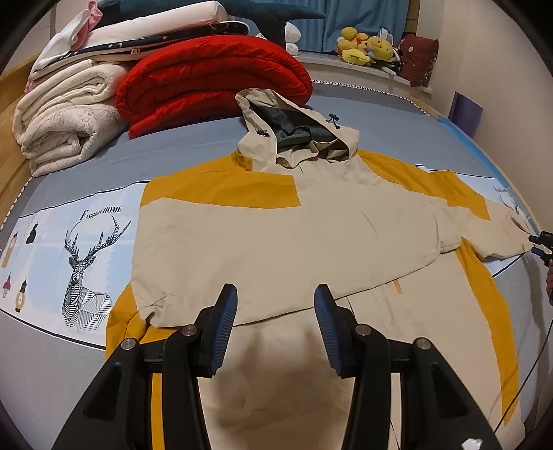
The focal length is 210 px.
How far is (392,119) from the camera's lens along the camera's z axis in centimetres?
61.3

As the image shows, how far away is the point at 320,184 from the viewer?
0.329 meters

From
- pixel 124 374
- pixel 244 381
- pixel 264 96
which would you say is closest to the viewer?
pixel 124 374

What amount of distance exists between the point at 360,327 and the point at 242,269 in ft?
0.578

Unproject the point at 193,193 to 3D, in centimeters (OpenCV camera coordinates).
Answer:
(-12.0, -6.0, 29.3)

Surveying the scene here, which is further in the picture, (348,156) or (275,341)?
(348,156)

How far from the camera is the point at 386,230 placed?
0.933ft

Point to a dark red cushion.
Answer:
(418,58)

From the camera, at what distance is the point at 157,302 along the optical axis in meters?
0.196

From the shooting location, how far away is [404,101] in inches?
33.38

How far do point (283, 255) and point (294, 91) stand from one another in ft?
1.529

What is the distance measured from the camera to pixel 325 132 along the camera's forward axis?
0.362 meters

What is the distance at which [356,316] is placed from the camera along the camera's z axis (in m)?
0.214

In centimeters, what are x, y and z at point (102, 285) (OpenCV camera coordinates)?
(-25.0, 7.3, 22.7)

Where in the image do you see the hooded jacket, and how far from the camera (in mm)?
(276, 242), 262 mm

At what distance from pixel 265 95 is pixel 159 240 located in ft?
1.398

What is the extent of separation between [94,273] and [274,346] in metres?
0.288

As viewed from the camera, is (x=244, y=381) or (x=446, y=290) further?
(x=446, y=290)

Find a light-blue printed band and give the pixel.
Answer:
[52, 249]

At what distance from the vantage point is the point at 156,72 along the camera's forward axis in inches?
13.64

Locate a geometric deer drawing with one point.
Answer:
(77, 278)
